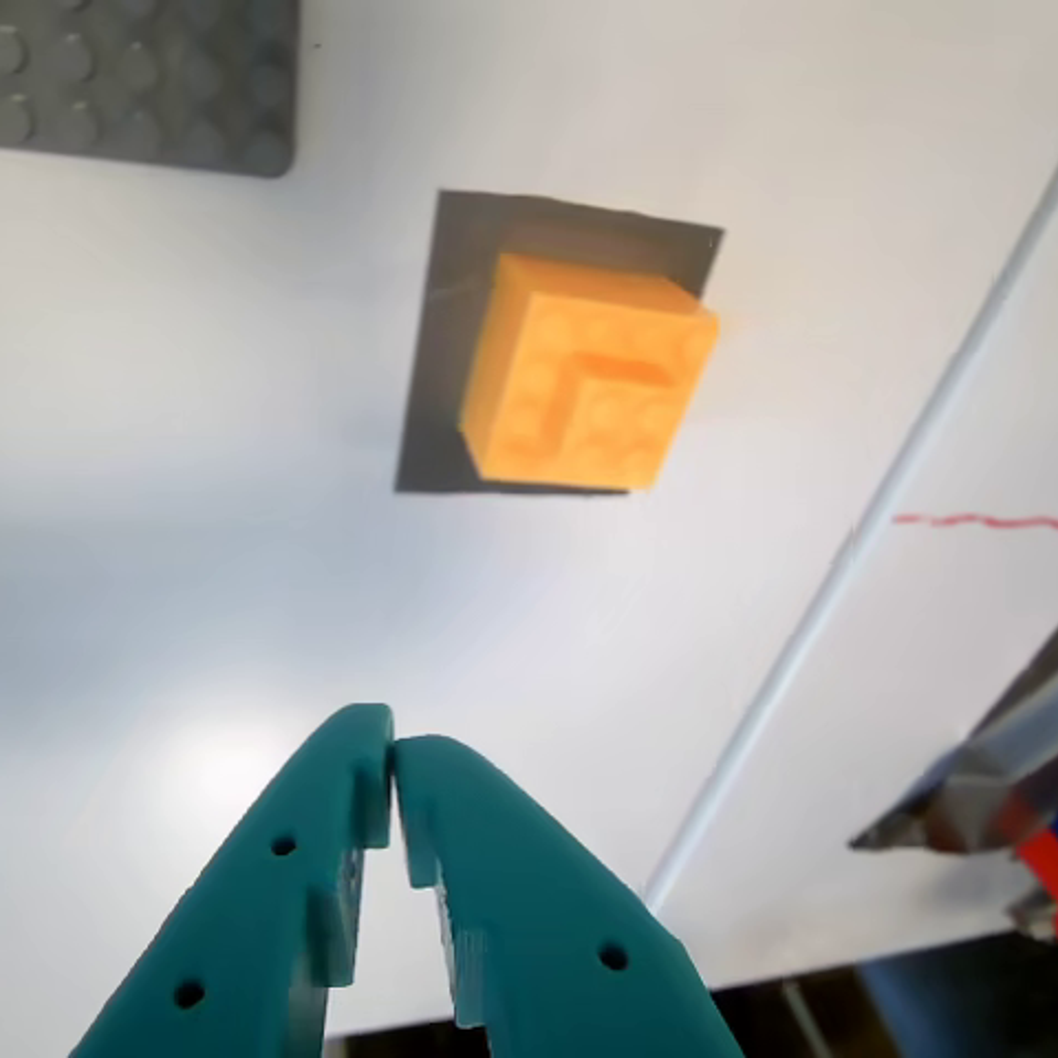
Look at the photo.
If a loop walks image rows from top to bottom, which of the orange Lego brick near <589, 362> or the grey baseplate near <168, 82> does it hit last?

the orange Lego brick

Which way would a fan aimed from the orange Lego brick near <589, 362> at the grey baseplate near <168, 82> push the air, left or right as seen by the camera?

left

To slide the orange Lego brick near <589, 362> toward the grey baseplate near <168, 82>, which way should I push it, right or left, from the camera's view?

left

